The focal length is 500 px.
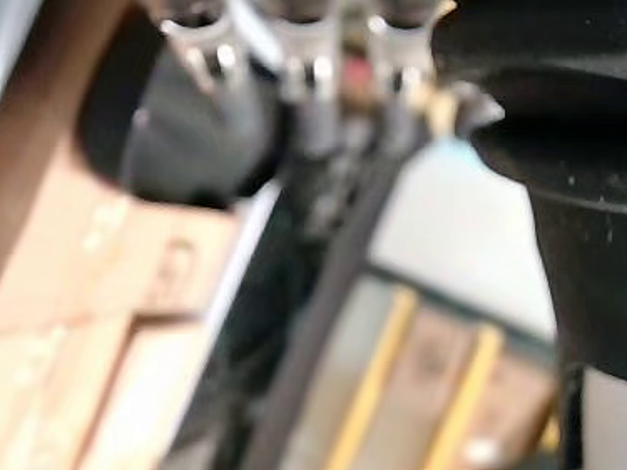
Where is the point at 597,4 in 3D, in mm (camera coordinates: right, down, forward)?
(30, -24, 53)

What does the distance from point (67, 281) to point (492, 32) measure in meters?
0.370

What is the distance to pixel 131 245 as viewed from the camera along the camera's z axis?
16.54 inches

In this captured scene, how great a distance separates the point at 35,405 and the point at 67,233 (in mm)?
148

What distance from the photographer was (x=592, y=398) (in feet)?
0.251

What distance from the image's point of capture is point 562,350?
0.079 metres

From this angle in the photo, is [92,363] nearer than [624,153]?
No

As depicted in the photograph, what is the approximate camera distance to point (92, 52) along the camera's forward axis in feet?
1.006

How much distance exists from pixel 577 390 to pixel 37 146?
323 millimetres

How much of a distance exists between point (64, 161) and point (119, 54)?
0.242 feet

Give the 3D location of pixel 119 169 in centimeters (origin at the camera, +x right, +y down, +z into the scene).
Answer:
(-11.8, -4.0, 31.7)

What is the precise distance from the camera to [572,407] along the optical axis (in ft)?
0.266

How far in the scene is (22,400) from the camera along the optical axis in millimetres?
381

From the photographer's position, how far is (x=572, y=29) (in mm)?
54

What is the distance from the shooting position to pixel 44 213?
0.323 m

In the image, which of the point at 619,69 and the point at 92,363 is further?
the point at 92,363

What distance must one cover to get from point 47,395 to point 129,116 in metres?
0.242

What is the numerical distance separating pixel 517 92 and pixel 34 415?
441mm

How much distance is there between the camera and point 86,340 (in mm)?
417

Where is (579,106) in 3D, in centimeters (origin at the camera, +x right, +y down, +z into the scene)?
(3.3, -1.6, 6.2)
